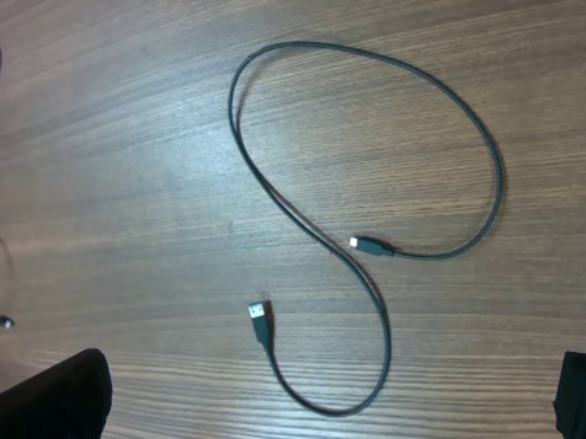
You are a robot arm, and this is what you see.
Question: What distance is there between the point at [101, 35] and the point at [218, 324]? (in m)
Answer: 0.328 m

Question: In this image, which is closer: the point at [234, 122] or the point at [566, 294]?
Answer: the point at [566, 294]

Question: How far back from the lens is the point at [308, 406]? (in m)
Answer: 0.452 m

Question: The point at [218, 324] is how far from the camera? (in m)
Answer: 0.487 m

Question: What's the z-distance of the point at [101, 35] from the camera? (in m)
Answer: 0.513 m

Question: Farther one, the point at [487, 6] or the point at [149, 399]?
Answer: the point at [149, 399]

